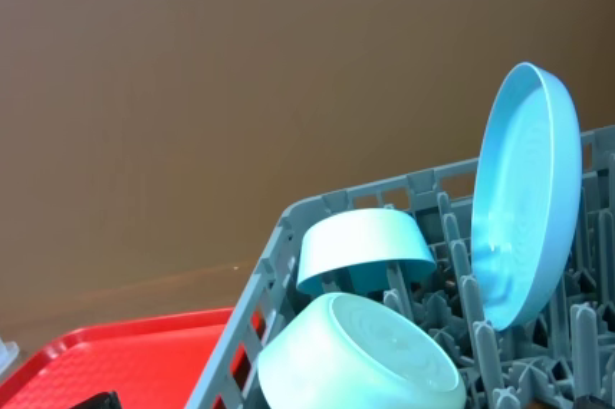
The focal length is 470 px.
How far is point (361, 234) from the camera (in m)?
0.359
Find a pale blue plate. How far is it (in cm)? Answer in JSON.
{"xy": [528, 178], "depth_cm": 35.1}
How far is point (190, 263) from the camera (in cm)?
68.7
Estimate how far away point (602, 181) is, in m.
0.450
